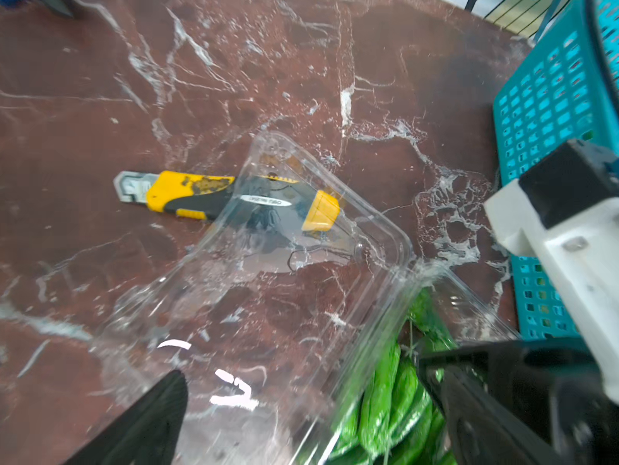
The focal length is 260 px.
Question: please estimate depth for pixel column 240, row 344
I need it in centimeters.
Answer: About 18.9 centimeters.

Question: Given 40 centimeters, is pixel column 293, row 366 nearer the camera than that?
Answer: Yes.

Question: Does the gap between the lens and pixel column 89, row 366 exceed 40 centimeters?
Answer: No.

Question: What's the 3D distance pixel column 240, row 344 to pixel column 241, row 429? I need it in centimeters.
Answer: About 5.2 centimeters.

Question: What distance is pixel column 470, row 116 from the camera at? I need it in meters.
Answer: About 0.276 meters.

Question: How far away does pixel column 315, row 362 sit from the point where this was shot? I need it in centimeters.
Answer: About 19.9 centimeters.

